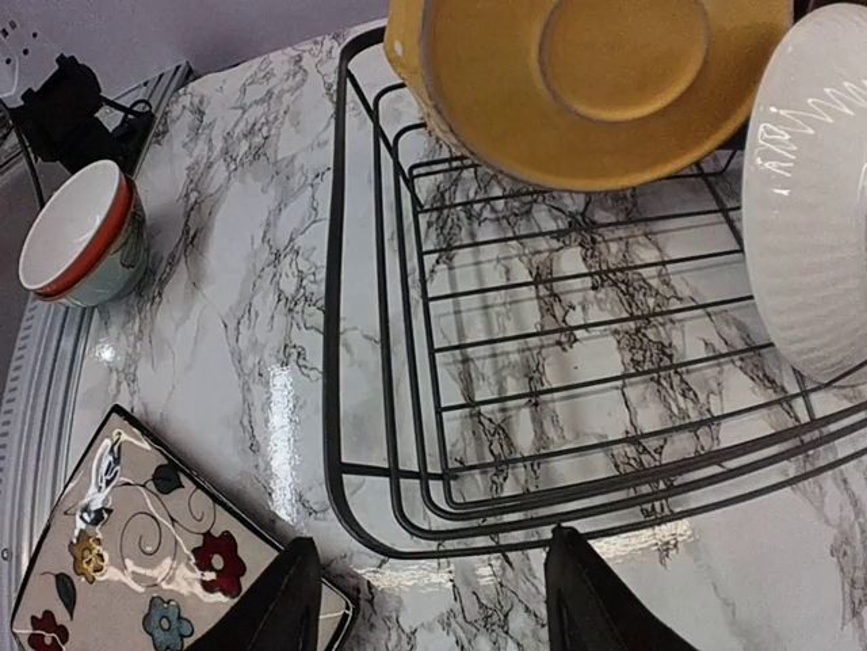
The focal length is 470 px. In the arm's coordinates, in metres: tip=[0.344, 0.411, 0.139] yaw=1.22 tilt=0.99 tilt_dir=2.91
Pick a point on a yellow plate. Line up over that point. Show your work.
Yellow plate: pixel (566, 94)
Going straight down, the gripper lands at: (474, 559)
Error right in the image ≈ 0.058 m
Error up in the image ≈ 0.167 m
Image right, in the arm's axes = (cos(yaw), sin(yaw)) = (cos(1.22), sin(1.22)) = (0.344, 0.939)
Image up, in the arm's axes = (-sin(yaw), cos(yaw)) = (-0.939, 0.344)
Move = error right × image right + error up × image up = 0.058 × (0.344, 0.939) + 0.167 × (-0.939, 0.344) = (-0.137, 0.112) m
New position = tip + move = (0.344, 0.411) + (-0.137, 0.112) = (0.207, 0.523) m
Distance to move = √((-0.137)² + 0.112²) = 0.177 m
Lined up already (within 0.02 m)? 0.177 ≥ 0.02, so no
